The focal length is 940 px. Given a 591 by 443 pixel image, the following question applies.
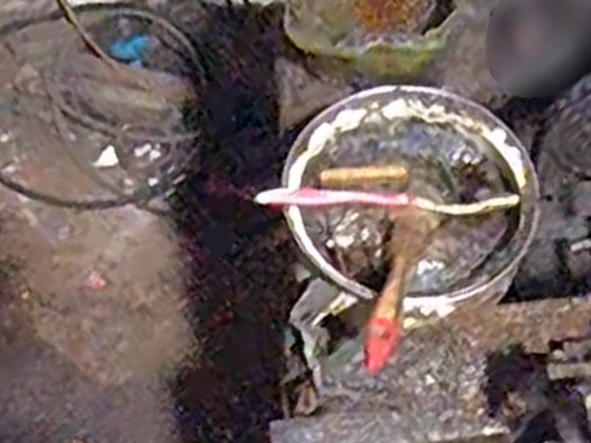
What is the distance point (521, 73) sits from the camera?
77.8 centimetres

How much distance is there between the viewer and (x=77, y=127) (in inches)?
63.36

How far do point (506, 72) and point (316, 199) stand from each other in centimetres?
22.9

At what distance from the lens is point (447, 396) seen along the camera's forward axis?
665 millimetres

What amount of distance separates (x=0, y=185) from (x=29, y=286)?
0.189m

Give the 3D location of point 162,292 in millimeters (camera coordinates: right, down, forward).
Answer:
(-207, 111, 1499)

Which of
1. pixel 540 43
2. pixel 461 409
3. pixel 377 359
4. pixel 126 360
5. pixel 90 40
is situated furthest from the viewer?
pixel 90 40

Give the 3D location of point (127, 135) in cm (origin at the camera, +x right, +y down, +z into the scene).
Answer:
(-27.2, -14.0, 159.7)

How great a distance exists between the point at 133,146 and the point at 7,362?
396 mm

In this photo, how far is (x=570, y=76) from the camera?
0.773 m

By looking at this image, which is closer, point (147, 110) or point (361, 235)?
point (361, 235)

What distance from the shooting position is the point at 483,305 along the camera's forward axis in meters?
0.698

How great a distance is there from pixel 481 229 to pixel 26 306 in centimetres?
102.6

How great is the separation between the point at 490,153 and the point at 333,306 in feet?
0.546

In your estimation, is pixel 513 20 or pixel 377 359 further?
pixel 513 20

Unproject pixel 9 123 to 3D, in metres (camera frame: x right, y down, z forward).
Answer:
(-0.467, -0.158, 1.625)

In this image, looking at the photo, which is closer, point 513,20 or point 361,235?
point 361,235

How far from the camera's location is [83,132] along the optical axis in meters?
1.607

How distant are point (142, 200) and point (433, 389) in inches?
38.16

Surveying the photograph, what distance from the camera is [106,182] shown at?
159.7 centimetres

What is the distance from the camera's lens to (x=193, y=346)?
1458mm

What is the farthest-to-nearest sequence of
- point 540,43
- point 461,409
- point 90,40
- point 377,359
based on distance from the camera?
1. point 90,40
2. point 540,43
3. point 461,409
4. point 377,359

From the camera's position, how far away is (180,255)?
1.511 m
